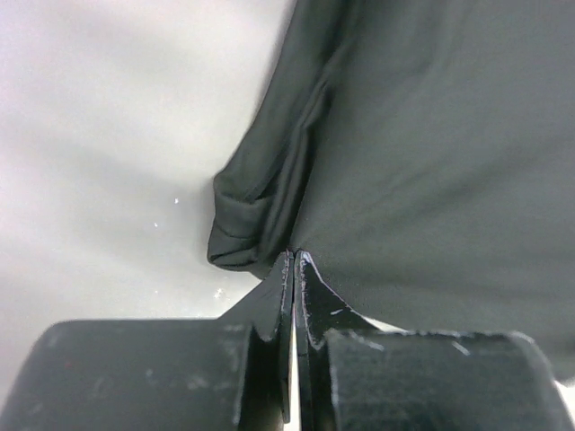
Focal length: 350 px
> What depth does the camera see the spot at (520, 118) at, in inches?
6.9 in from the camera.
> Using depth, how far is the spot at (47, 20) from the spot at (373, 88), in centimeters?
Approximately 13.6 cm.
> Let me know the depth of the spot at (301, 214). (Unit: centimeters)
The depth is 15.5 cm.
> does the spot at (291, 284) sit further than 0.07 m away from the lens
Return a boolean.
true
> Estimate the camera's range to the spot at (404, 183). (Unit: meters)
It's 0.165 m away.
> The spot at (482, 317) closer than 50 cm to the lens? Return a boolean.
true
